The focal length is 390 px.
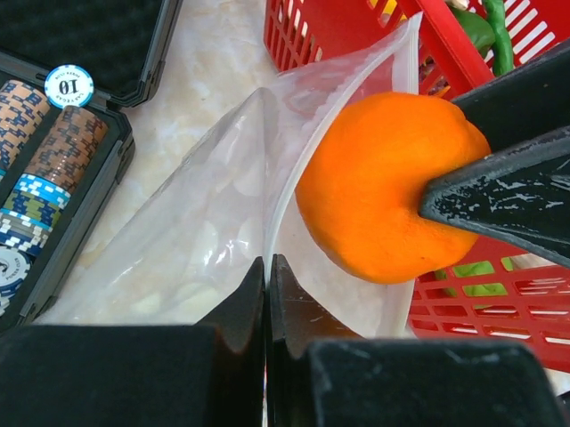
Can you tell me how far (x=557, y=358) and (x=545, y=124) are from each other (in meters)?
0.15

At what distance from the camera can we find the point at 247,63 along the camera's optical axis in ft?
1.47

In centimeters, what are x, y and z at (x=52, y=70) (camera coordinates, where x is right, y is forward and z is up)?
(-20.0, 32.1, 12.3)

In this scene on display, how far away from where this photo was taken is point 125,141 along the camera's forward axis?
32.9 centimetres

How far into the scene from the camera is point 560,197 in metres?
0.11

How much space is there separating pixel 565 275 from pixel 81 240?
335mm

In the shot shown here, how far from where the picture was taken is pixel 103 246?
0.34m

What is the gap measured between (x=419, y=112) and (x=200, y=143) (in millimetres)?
298

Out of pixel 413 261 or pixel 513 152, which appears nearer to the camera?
pixel 513 152

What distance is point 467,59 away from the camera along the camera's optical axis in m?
0.20

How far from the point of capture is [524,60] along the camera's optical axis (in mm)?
458

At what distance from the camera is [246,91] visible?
43.6cm

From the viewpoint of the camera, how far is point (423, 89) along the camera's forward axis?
0.753ft

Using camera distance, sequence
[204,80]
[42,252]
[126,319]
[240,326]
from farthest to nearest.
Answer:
[204,80] > [126,319] > [42,252] > [240,326]

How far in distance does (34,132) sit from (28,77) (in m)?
0.05

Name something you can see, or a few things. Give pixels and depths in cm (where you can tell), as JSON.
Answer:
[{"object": "clear bag", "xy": [181, 241]}, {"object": "orange", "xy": [381, 187], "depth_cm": 12.6}, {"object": "whitish zipper", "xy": [271, 178]}]

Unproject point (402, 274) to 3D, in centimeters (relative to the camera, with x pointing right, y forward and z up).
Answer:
(4.1, 13.8, -2.2)

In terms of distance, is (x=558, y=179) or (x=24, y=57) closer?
(x=558, y=179)
